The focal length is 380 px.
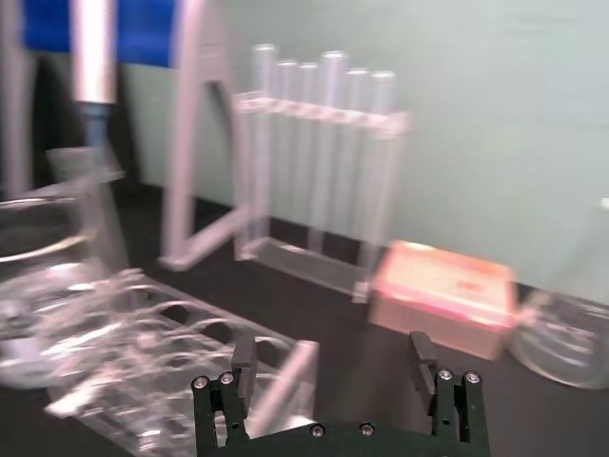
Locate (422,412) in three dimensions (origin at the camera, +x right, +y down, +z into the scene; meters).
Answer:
(0.093, 0.143, 0.289)

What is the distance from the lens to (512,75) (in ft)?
1.940

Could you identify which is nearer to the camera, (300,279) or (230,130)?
(300,279)

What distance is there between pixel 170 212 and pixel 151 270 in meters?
0.075

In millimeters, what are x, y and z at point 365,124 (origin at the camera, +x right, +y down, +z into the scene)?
(55, -93, 331)

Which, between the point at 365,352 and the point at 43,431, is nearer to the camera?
the point at 43,431

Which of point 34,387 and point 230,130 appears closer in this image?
point 34,387

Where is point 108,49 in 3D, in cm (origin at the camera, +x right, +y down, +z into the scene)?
(-20.1, -18.6, 38.4)

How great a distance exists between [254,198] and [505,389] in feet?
0.990

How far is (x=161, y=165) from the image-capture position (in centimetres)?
101.1

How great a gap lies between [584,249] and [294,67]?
2.089 ft

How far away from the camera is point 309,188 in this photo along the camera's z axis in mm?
832

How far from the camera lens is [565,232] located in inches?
26.35

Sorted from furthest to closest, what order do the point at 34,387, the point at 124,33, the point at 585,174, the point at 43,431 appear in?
1. the point at 585,174
2. the point at 124,33
3. the point at 34,387
4. the point at 43,431

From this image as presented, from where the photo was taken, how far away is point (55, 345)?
286 mm

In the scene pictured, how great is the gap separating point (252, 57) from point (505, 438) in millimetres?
767

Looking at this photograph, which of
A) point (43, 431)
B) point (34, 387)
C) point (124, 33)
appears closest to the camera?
point (43, 431)

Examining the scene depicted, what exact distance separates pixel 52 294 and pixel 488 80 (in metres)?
0.664

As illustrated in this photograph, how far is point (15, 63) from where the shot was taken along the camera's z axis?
0.466m

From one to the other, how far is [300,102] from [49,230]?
0.799ft

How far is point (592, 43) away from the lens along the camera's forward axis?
1.753 feet

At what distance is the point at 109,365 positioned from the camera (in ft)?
0.959

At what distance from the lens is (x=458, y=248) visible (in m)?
0.776
